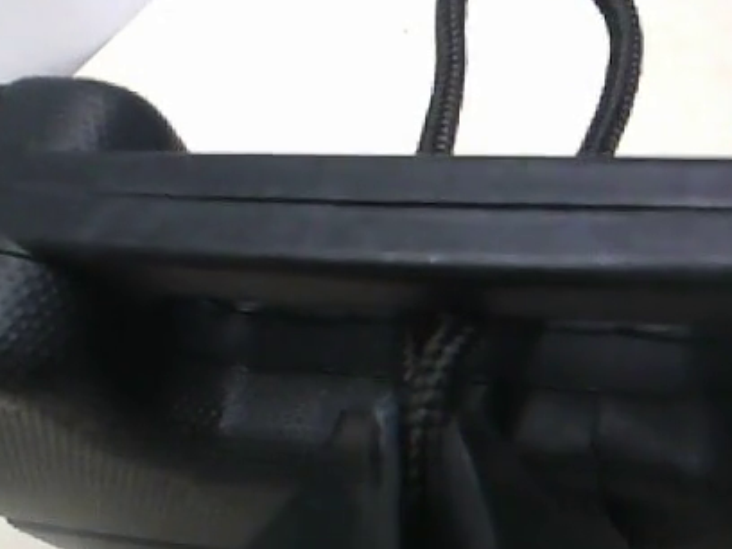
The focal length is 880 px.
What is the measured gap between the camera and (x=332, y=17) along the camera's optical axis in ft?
1.69

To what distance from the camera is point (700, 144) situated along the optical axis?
396 mm

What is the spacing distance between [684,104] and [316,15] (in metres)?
0.22

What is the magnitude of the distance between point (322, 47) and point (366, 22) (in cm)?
3.0

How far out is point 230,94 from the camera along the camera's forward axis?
0.50 metres

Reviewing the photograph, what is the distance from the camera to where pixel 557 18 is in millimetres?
466

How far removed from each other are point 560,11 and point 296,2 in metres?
0.16

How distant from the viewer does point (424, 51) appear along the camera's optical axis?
477mm

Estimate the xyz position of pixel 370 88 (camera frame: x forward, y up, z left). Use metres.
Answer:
(0.470, 0.098, -0.003)

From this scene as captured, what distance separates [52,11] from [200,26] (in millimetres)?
87

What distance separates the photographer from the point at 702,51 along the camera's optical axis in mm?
429

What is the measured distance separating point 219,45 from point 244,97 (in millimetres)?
52

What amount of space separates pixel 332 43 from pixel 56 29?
145mm

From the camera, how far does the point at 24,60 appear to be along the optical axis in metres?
0.48

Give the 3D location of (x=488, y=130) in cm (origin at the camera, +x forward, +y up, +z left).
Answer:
(43.1, 7.1, -6.0)

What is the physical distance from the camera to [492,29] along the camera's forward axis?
0.47 m

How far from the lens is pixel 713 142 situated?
0.40 m

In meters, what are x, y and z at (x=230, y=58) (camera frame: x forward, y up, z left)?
(0.514, 0.123, 0.077)
